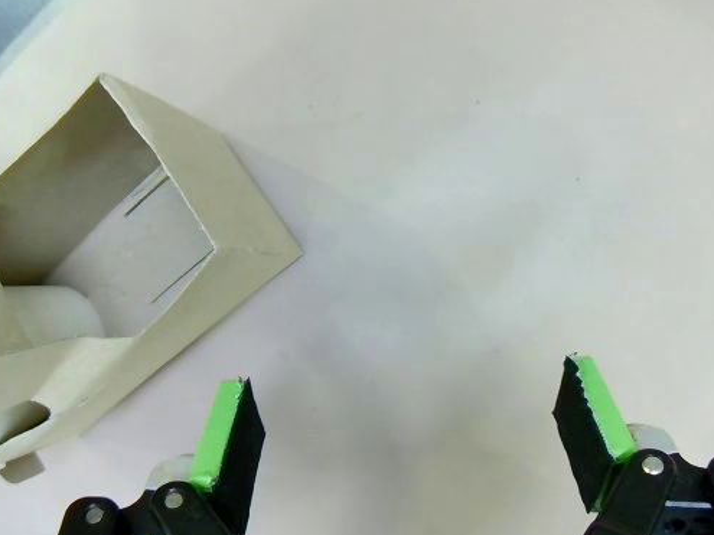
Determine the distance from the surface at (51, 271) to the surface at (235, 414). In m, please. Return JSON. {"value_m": 0.215}
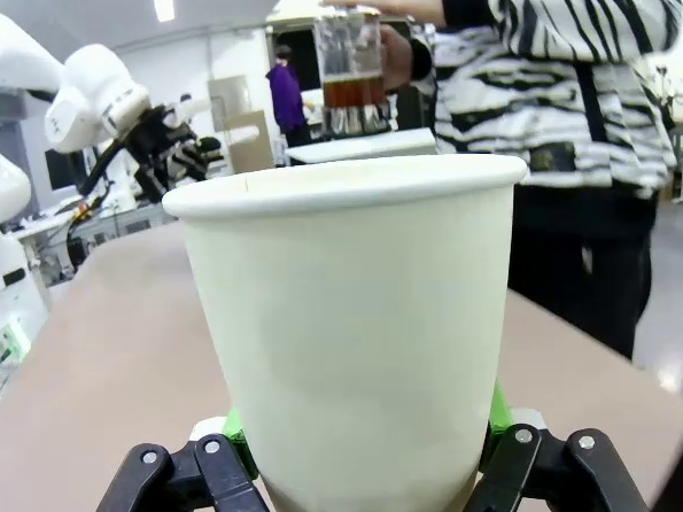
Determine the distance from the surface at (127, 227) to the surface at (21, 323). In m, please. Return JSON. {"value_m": 1.527}
